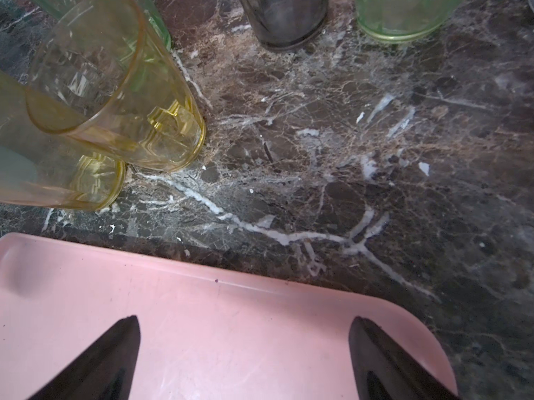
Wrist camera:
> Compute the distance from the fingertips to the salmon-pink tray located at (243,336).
6.9 cm.
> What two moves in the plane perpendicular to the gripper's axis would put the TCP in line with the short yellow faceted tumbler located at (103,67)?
You'd move 9.4 cm to the left and 8.9 cm up.
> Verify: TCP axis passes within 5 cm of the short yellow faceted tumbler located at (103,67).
No
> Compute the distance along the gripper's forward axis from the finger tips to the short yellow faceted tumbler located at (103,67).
Something like 12.4 cm.
